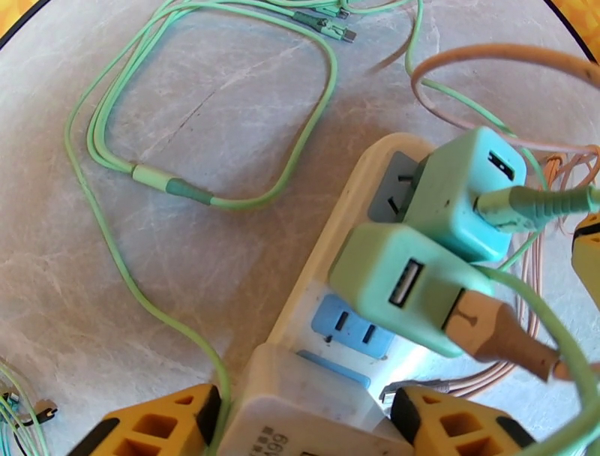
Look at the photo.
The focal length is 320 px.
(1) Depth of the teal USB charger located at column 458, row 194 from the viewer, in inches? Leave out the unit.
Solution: 3.2
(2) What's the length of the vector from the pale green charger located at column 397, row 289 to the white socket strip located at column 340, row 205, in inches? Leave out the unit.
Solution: 2.3
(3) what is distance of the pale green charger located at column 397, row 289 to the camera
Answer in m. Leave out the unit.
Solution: 0.081
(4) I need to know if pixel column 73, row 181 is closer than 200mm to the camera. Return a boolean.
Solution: True
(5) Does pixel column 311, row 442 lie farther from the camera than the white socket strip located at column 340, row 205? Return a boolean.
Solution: False
